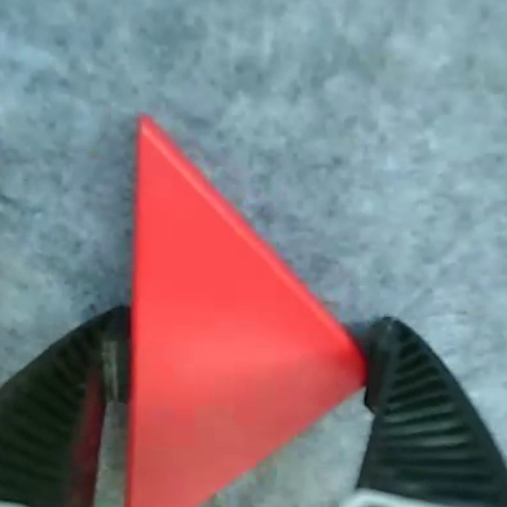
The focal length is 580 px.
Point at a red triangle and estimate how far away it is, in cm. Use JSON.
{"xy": [243, 360], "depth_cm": 10.8}
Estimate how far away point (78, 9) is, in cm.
9.2
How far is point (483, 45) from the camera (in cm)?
9.3
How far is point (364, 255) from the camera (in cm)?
11.1
